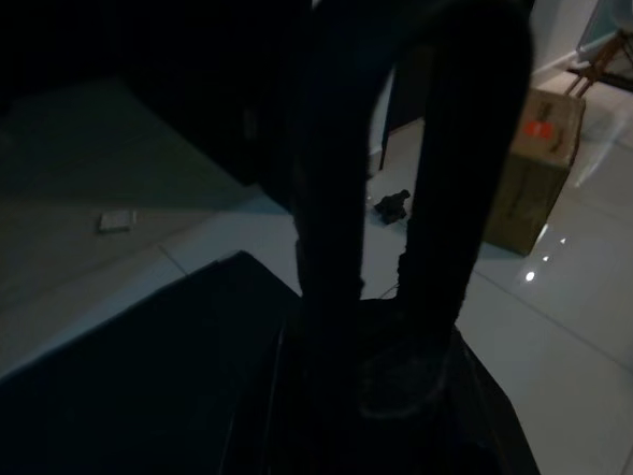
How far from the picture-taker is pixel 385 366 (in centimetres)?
7.1

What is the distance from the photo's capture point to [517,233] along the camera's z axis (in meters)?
1.132

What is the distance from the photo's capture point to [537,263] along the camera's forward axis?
1.172 m

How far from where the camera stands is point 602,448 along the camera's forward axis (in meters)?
0.807

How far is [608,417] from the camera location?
2.783 feet

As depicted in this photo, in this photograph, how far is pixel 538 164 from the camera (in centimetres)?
99.6

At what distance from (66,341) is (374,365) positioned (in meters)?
1.050

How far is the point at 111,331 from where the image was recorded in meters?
0.962

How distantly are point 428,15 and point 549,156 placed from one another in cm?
107.4

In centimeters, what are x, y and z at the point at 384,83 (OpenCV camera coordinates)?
(1.2, -2.6, 7.4)

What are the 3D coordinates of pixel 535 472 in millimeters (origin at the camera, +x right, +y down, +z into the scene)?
(32, 35, 64)

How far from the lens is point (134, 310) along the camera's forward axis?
3.323 feet

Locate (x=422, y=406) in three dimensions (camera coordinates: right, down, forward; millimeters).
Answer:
(17, 27, 68)

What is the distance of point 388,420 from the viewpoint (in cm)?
6.8

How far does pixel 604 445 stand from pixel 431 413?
97.9cm

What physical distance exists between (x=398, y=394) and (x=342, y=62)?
55 mm

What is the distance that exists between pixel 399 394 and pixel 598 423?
3.271 ft
